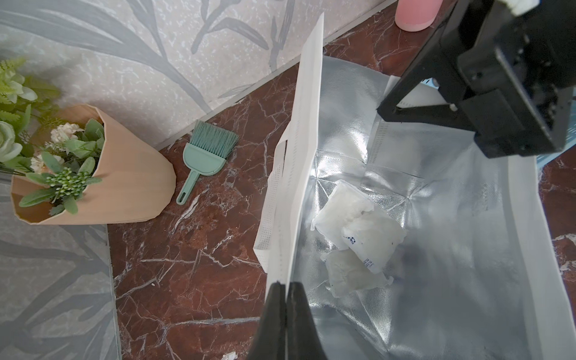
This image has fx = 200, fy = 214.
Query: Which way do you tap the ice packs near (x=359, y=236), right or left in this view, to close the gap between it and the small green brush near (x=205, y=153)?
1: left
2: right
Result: 1: left
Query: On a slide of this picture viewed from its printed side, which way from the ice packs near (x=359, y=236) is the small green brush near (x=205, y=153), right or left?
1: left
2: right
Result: 1: left
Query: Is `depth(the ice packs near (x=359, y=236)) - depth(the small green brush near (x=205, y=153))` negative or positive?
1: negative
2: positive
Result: 1: negative
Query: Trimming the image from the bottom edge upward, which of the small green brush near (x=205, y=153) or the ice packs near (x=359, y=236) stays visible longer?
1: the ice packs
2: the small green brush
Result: 2: the small green brush
